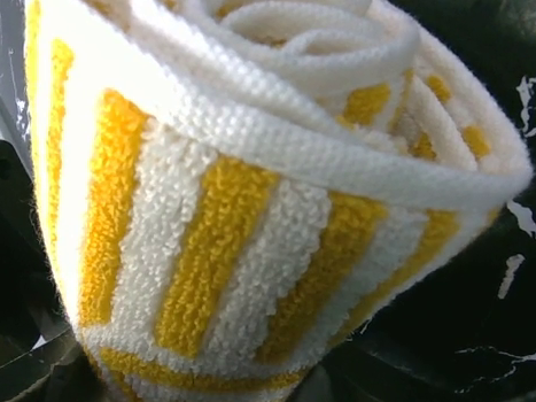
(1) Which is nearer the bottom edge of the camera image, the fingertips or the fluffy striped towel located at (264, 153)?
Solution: the fingertips
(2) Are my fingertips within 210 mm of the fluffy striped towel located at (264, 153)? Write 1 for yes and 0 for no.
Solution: 1
